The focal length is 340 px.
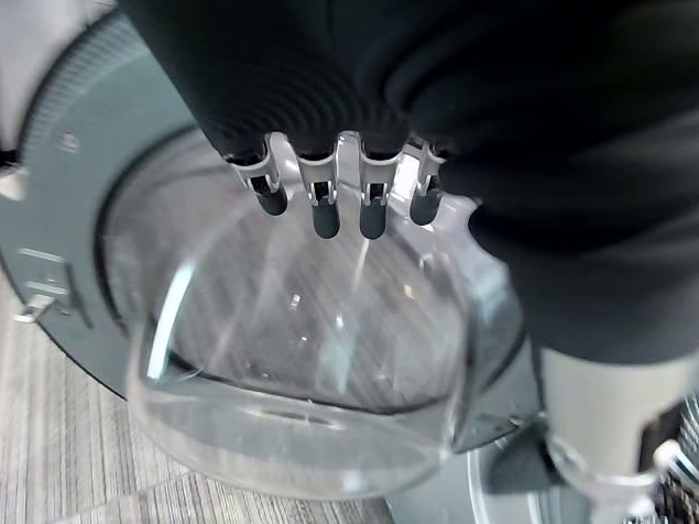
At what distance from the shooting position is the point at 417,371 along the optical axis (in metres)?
0.199

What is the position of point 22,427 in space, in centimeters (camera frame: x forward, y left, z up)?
(48.1, 46.2, -23.5)

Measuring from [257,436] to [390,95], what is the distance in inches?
7.96

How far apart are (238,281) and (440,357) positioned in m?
0.126

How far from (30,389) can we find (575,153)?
0.726 metres

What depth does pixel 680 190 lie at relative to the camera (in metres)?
0.054

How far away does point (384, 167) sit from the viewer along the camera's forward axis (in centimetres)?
11.9

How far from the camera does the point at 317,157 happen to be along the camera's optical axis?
0.116 meters

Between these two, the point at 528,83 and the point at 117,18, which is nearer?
the point at 528,83

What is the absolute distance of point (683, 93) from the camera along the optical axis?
4.5 centimetres

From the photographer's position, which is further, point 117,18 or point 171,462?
point 171,462

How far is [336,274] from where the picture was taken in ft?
0.643

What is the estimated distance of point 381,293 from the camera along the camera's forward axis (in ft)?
0.654

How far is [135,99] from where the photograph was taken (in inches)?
7.09

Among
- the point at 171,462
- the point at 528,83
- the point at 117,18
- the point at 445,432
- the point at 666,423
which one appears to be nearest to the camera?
the point at 528,83

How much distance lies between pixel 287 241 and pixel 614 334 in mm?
152

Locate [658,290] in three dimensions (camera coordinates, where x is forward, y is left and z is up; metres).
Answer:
(0.059, -0.054, -0.005)

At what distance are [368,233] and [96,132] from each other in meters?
0.157

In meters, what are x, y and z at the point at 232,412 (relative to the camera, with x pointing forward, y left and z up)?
(0.197, 0.067, -0.087)

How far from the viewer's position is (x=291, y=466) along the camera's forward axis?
0.203 m

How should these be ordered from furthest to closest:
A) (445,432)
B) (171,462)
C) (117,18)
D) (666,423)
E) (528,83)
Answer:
(171,462) → (445,432) → (117,18) → (666,423) → (528,83)

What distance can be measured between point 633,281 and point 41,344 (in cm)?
77.1

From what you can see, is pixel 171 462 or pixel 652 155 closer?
pixel 652 155
